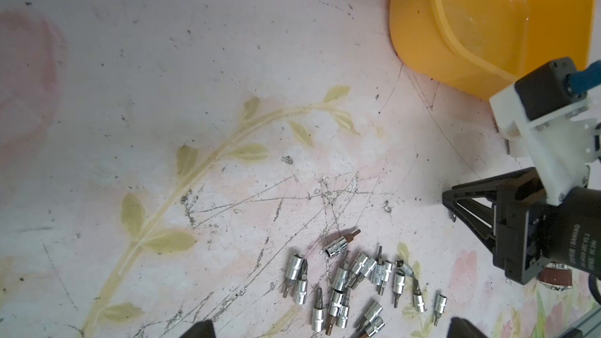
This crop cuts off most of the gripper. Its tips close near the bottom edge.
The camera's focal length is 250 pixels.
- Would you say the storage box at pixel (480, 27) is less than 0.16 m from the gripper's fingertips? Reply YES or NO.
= NO
